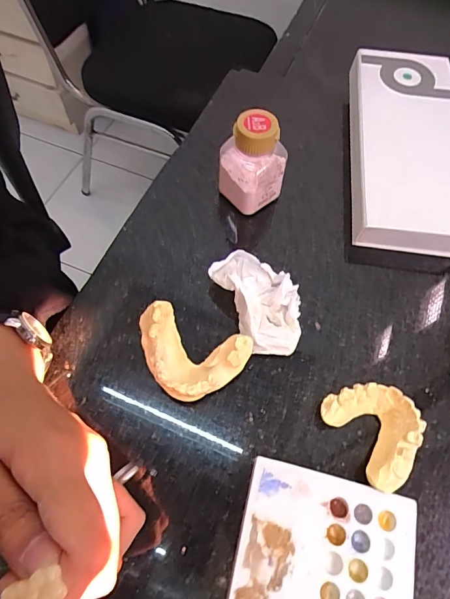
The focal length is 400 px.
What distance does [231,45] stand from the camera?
3.602 feet

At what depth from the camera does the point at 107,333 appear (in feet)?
0.913

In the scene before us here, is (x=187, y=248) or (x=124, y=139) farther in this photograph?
(x=124, y=139)

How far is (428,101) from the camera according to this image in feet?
1.220

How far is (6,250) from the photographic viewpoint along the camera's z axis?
30.0 centimetres

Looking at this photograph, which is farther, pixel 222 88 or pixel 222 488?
pixel 222 88

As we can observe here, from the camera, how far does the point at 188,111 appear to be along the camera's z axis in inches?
52.51

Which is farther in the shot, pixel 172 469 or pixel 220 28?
pixel 220 28

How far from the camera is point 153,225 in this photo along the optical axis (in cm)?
31.5

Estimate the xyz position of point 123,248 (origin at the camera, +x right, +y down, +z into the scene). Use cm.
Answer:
(-7.9, -4.0, 30.8)

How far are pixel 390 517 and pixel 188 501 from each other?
0.377 feet

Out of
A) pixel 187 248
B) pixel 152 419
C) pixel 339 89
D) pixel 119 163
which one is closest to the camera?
pixel 152 419

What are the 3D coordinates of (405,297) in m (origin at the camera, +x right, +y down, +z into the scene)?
(0.134, -0.001, 0.293)

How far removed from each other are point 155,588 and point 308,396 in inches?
5.48

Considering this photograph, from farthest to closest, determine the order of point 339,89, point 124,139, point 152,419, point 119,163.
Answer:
point 119,163 → point 124,139 → point 339,89 → point 152,419

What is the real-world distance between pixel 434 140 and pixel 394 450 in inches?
13.36

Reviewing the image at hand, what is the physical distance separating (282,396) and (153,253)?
0.471ft

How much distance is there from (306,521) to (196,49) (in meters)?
1.263

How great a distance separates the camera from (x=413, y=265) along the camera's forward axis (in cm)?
32.9

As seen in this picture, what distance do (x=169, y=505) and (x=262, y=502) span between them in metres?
0.054

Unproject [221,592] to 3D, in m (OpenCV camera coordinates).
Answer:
(-0.002, 0.158, 0.213)

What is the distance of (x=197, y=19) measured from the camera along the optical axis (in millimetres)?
1100

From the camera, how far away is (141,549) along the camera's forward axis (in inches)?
8.62
